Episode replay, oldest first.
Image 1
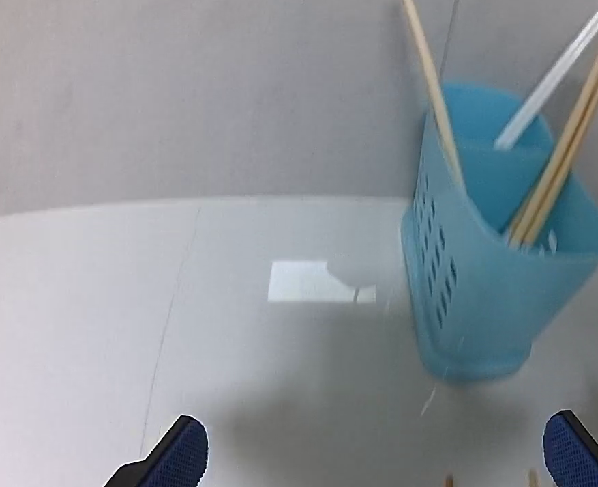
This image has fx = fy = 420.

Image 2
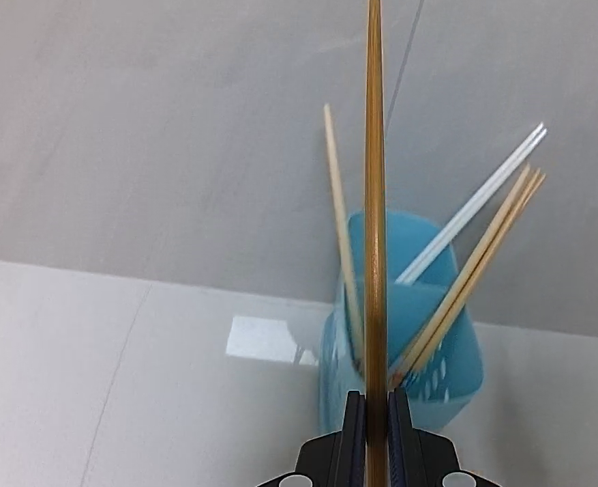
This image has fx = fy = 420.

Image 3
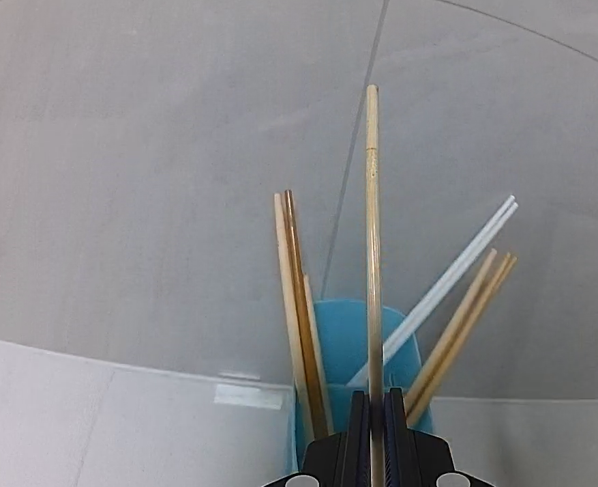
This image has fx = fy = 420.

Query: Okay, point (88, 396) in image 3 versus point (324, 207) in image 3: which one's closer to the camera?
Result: point (324, 207) in image 3
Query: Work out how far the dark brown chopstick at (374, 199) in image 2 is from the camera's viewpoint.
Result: ~5.3 in
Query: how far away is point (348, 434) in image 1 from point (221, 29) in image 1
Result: ~11.0 in
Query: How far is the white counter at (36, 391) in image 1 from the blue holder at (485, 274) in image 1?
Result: ~12.3 in
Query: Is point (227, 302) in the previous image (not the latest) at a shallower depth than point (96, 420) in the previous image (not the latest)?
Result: no
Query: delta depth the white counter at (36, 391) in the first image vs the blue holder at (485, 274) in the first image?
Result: ~3.3 in
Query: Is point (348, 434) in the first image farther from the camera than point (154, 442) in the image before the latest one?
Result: no
